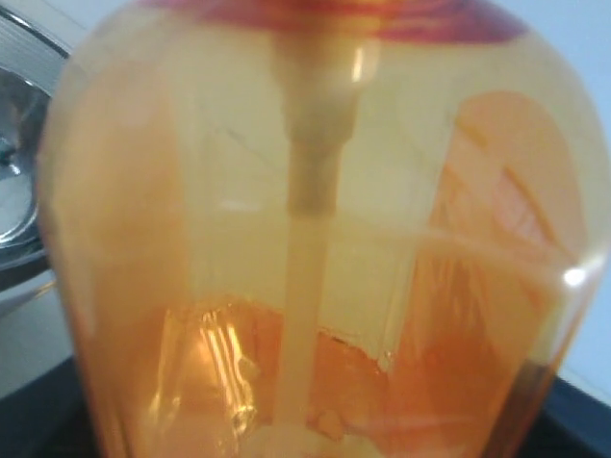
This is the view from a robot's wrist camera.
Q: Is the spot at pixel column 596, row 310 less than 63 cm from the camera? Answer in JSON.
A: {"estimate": true}
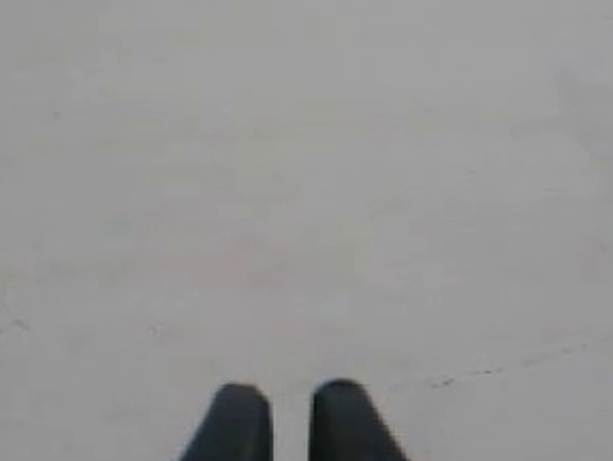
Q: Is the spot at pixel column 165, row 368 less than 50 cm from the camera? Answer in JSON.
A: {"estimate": true}
